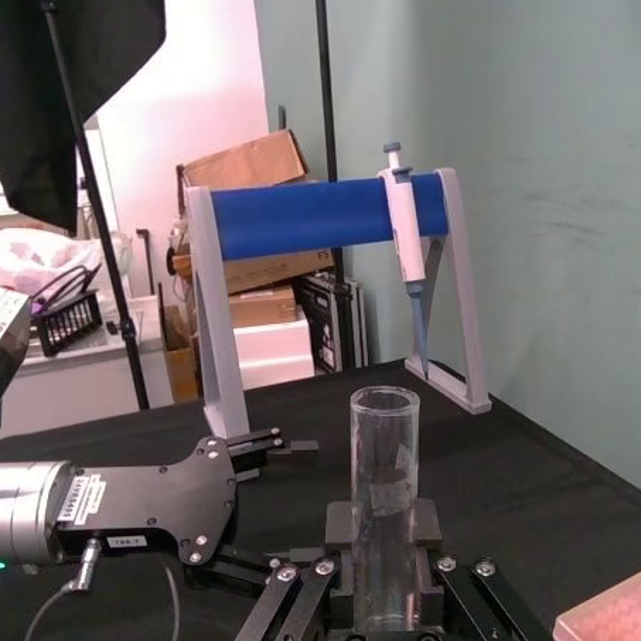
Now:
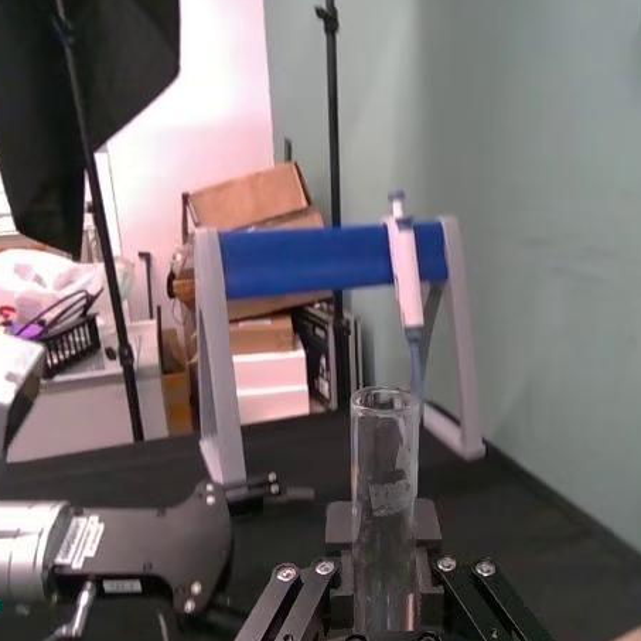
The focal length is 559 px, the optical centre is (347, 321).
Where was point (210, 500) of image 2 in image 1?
[212, 454]
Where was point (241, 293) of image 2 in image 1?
[237, 254]
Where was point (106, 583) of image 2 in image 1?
[111, 539]
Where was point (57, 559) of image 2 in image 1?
[59, 517]
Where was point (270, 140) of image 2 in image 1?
[264, 109]
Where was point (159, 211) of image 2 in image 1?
[155, 188]
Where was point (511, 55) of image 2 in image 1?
[506, 2]
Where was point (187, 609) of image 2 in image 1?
[193, 560]
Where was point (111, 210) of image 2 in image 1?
[105, 187]
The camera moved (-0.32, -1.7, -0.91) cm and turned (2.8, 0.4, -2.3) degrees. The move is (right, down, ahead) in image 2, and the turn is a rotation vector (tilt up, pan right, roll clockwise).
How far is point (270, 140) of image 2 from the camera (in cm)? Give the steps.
Same point in image 1: (264, 109)
Lens distortion: small
With the camera's turn undone = (264, 109) rotated by (-2.8, -0.4, 2.3) degrees = (269, 136)
Disparity in y = 136 - 140 = -4 px, too small to triangulate
Depth: about 261.5 cm
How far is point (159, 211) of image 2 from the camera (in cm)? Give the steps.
Same point in image 1: (155, 188)
Lens distortion: small
With the camera's turn undone = (155, 188) rotated by (-2.8, -0.4, 2.3) degrees = (158, 209)
Disparity in y = 209 - 211 = -2 px, too small to triangulate
Depth: about 251.0 cm
